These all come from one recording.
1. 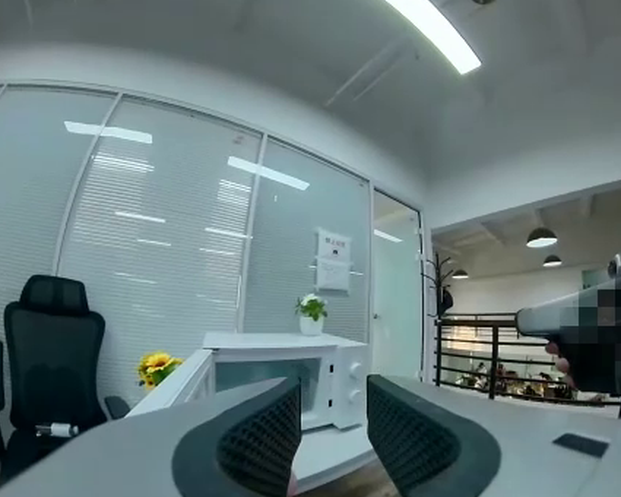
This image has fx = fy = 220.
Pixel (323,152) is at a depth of 6.6 feet.
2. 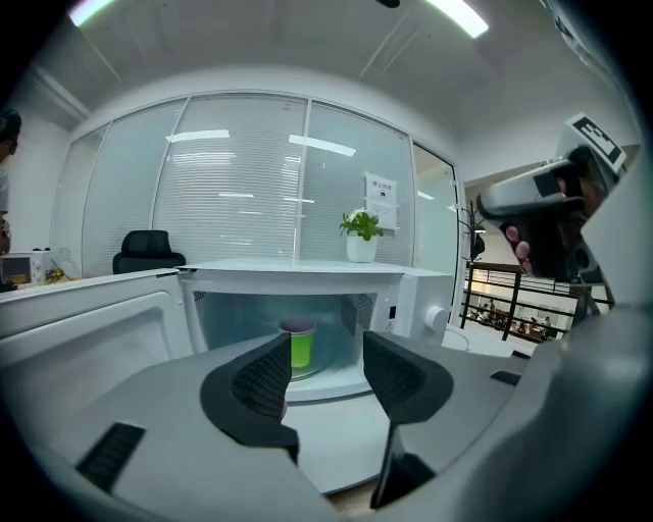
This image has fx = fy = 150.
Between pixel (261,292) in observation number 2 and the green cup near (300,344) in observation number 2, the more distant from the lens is the green cup near (300,344) in observation number 2.
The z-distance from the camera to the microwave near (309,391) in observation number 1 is 2.0 feet.
